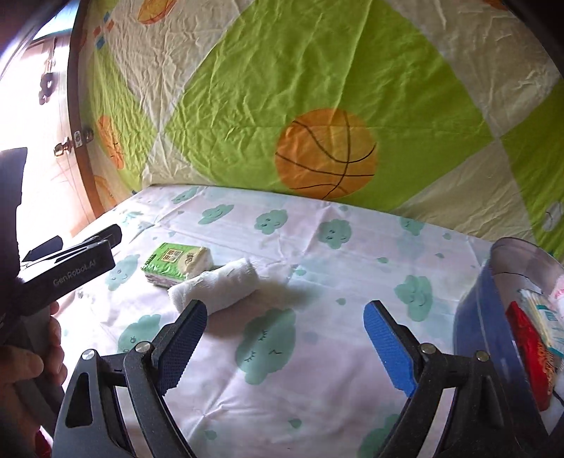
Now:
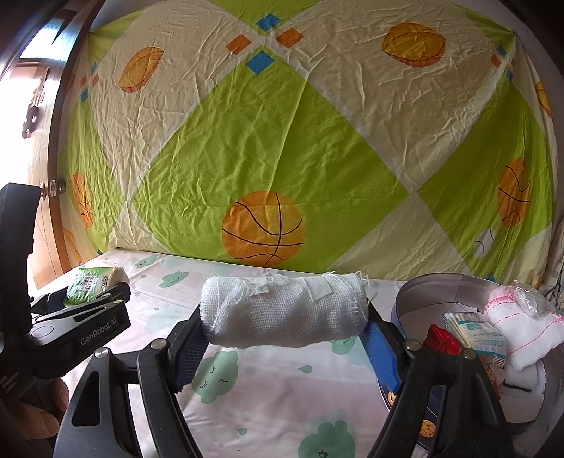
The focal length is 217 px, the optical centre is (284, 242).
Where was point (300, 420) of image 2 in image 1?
[367, 409]
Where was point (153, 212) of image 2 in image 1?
[191, 140]
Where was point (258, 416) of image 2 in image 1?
[317, 403]
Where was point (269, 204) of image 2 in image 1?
[336, 125]
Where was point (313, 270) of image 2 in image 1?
[381, 208]
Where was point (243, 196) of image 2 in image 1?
[302, 114]
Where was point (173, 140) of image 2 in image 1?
[210, 57]
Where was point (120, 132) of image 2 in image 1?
[146, 63]
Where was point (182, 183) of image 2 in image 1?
[224, 103]
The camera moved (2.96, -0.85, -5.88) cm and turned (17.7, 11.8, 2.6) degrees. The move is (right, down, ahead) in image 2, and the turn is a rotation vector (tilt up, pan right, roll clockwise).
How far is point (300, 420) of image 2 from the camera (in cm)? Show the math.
Same point in image 1: (367, 409)
Lens distortion: too large to triangulate
Depth ≈ 13.7 cm
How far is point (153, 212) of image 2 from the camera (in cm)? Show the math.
Same point in image 1: (191, 140)
Lens distortion: too large to triangulate
Depth ≈ 38.6 cm
